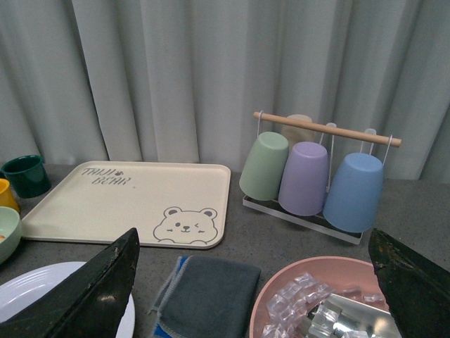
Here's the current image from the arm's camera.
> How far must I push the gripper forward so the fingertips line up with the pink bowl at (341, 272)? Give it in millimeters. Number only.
147
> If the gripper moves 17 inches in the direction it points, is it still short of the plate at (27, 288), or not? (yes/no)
no
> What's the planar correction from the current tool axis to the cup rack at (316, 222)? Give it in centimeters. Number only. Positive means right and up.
(+15.3, -25.4)
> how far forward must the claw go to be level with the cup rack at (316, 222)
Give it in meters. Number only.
0.309
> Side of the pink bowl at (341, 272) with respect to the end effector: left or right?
right
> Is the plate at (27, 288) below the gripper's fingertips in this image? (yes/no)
yes
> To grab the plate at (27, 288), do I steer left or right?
left
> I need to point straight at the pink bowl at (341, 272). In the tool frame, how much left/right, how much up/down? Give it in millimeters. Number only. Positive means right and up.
(+127, -194)
